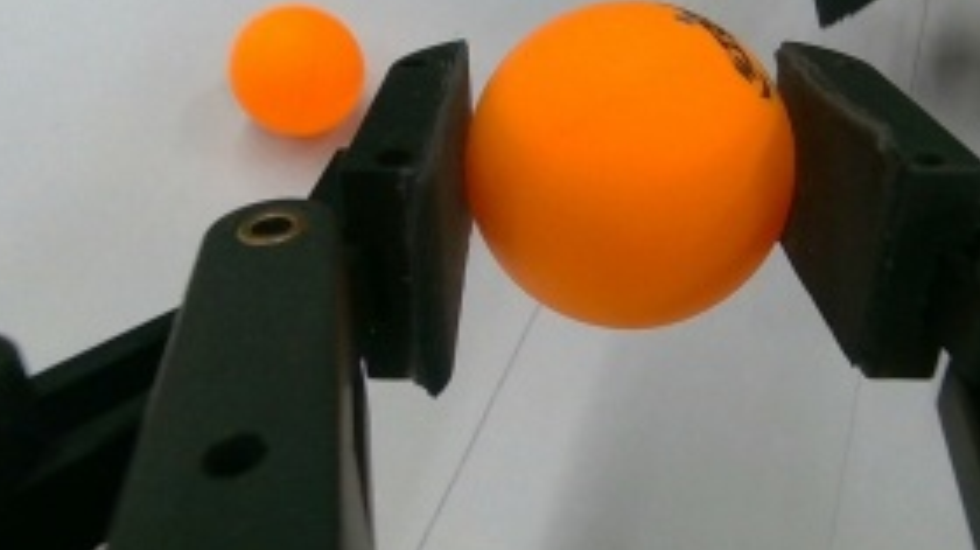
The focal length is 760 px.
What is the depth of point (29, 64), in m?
0.251
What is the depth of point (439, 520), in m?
0.182
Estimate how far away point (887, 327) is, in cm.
7.4
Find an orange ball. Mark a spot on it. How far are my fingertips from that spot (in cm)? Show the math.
Where the fingertips would meet: at (606, 139), depth: about 10.8 cm
Orange ball: at (628, 148), depth: about 7.1 cm
Forward = object depth - fingertip depth = 7.1 - 10.8 = -3.7 cm
Right of the fingertips: about 0.0 cm
Down from the fingertips: about 0.2 cm
Total distance = sqrt(forward^2 + right^2 + down^2) = sqrt((-3.7)^2 + 0.0^2 + 0.2^2) = 3.7 cm
